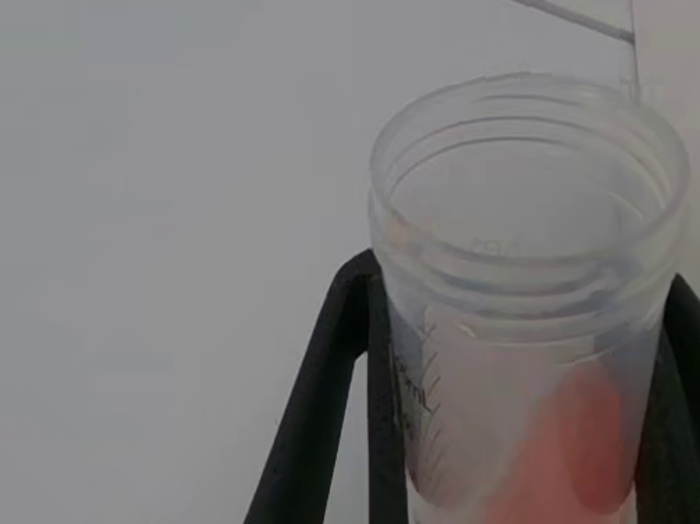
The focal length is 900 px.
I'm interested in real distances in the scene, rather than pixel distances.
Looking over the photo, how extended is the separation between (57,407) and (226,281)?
0.066 m

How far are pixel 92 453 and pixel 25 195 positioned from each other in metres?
0.080

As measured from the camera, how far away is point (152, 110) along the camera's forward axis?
307 mm

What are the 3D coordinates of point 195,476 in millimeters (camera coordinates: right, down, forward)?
(-47, 66, 278)

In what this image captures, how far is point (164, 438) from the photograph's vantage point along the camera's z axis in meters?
0.278

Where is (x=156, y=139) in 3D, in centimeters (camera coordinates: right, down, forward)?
(-6.2, -4.0, 30.4)

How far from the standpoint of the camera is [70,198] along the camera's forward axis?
0.937ft

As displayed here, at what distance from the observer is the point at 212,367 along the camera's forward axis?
0.290 metres

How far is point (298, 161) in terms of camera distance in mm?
323

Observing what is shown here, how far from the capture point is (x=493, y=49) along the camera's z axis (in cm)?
37.7

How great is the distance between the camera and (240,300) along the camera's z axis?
0.981 feet

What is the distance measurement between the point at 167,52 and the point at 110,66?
0.021m

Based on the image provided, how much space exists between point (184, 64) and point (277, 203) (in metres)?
0.057

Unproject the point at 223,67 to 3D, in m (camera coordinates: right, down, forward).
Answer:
(-0.043, -0.068, 0.323)

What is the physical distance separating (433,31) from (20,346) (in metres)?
0.202

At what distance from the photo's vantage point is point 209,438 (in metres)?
0.283

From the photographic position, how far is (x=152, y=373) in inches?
11.10
